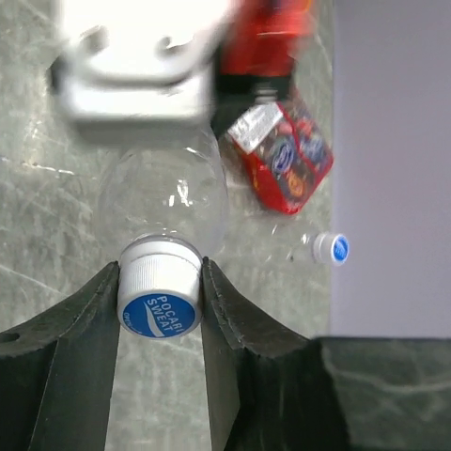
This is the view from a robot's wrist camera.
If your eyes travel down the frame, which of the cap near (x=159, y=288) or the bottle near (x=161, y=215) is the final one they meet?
The cap.

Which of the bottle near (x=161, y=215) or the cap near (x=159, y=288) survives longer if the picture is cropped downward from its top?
The cap.

